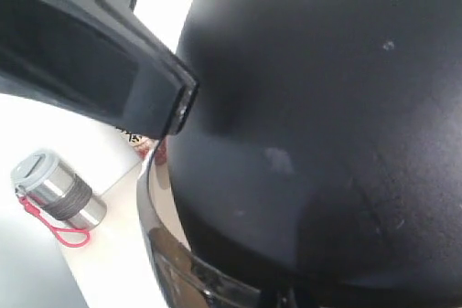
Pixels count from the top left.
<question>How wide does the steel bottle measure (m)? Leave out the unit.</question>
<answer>0.081</answer>
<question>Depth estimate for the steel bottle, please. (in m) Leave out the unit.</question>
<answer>0.757</answer>
